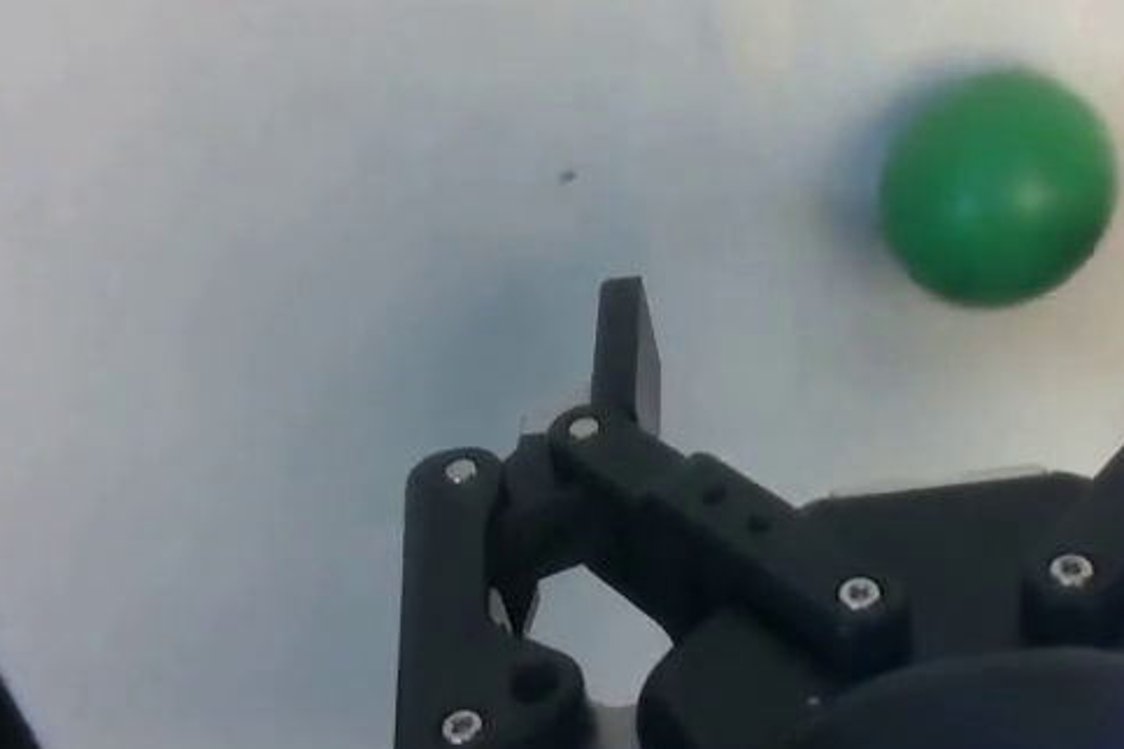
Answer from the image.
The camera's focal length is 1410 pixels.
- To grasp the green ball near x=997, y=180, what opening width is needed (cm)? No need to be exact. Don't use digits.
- Four centimetres.
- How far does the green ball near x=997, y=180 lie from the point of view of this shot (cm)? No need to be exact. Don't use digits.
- Twenty-five centimetres.
